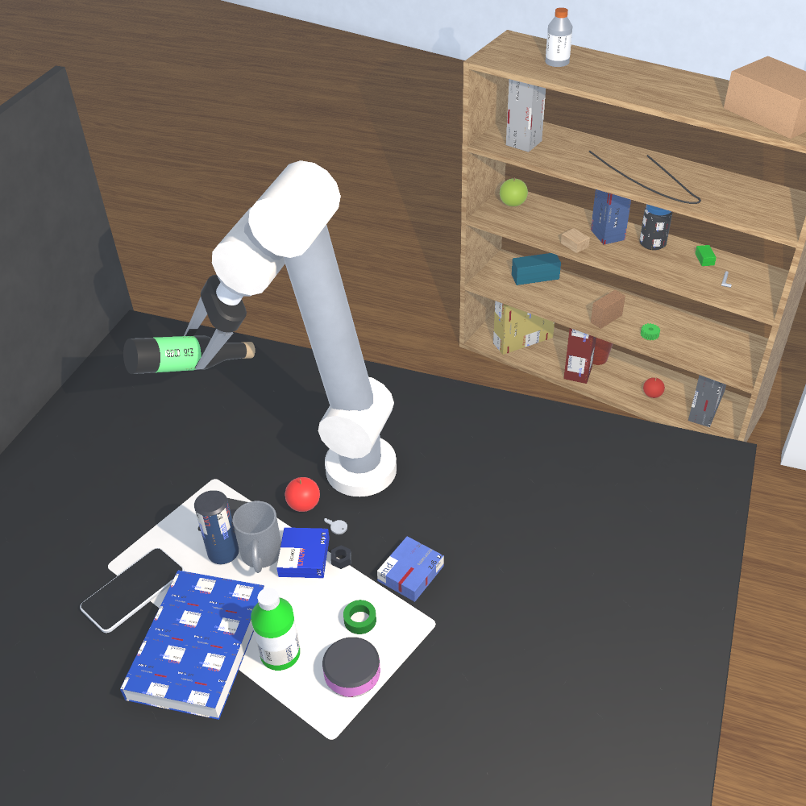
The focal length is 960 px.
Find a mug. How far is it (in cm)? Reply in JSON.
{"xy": [259, 543], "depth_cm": 154.6}
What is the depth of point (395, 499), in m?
1.690
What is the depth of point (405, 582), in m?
1.526
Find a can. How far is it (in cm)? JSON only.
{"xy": [217, 526], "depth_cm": 152.7}
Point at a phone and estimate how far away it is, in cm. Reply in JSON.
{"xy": [130, 590], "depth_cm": 155.5}
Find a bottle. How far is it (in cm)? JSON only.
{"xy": [275, 630], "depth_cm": 137.9}
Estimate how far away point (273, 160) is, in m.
3.879
